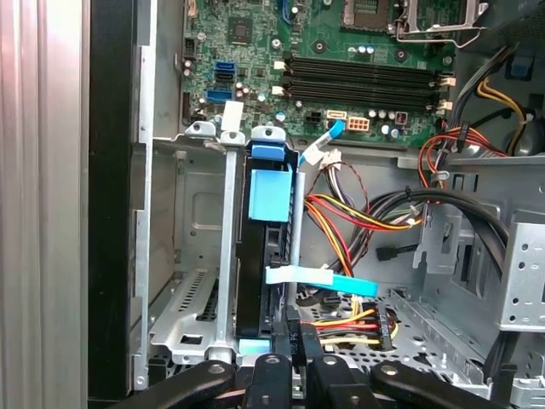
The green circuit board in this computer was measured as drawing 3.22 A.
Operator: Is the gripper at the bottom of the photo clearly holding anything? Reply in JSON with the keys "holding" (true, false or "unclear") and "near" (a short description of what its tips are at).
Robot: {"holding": "unclear", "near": "the lower end of a black and blue part inside the computer case"}
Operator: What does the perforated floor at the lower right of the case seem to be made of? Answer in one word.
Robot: Metal
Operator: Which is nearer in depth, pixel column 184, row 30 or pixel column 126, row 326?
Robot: pixel column 126, row 326
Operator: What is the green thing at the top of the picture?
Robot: It is a computer motherboard.
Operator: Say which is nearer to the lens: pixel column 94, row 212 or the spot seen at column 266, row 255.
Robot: pixel column 94, row 212
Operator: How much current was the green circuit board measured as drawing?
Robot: The green circuit board was measured as drawing 3.22 A.
